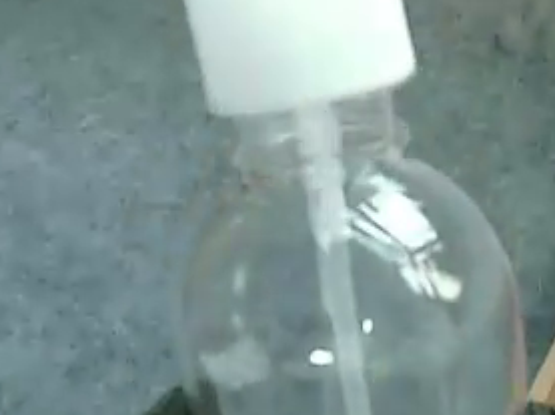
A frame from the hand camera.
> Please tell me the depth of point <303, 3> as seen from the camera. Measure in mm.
94 millimetres.
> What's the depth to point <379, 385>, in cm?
10.4 centimetres.
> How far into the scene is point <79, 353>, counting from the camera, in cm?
35.3 centimetres.
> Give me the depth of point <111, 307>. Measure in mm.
363 millimetres.
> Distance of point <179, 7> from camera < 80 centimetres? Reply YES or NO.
YES.
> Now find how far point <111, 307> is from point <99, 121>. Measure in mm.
107 millimetres.
